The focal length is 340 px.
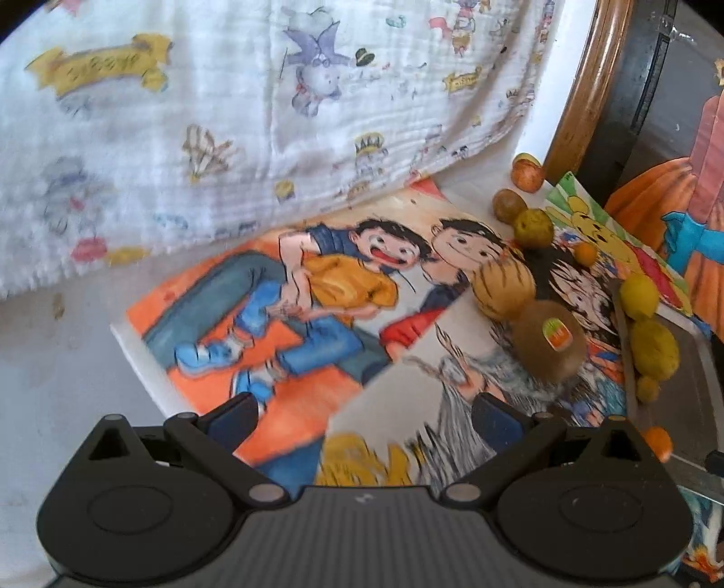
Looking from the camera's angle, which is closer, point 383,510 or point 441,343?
point 383,510

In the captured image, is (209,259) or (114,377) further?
(209,259)

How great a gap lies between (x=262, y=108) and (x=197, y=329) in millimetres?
136

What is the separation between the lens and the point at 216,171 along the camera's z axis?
16.2 centimetres

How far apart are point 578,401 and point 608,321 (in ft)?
0.514

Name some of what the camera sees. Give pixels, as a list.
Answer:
- white table [67,362]

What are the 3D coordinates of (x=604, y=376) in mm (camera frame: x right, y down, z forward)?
(214, 56, 239)

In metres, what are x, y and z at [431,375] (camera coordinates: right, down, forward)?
(0.042, 0.039, 0.208)

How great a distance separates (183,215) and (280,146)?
7.1 cm

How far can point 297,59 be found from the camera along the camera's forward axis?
0.483 feet

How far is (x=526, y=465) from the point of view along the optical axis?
6.5 centimetres

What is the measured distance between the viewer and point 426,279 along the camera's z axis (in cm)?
28.3

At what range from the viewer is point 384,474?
147mm

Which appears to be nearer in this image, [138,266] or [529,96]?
[138,266]

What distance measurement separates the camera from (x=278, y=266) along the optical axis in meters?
0.247

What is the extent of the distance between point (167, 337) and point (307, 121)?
0.158 m

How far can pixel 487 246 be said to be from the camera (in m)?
0.349

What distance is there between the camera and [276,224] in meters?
0.237
